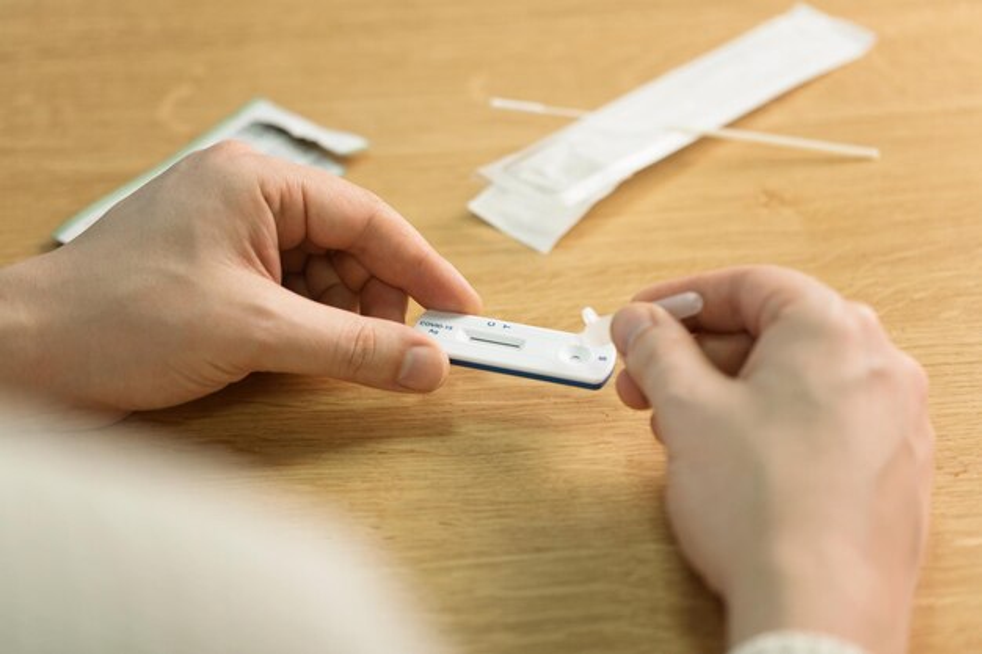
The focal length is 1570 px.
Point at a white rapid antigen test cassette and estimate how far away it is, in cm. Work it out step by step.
Position in the image: (520, 348)
Edge pixels: (416, 327), (612, 370)
Size in pixels = sqrt((612 - 416)**2 + (370 - 327)**2) = 201 px
Real size ~ 6.3 cm
Distance from the camera = focal length * real size / size in pixels = 1570 * 6.3 / 201 = 49.2 cm
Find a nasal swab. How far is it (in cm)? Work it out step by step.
Position in the image: (705, 132)
Edge pixels: (491, 101), (877, 154)
Size in pixels = sqrt((877 - 491)**2 + (154 - 101)**2) = 390 px
Real size ~ 14.7 cm
Distance from the camera = focal length * real size / size in pixels = 1570 * 14.7 / 390 = 59.2 cm
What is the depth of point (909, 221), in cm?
55.3
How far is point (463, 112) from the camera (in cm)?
61.8
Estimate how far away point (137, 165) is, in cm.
59.5
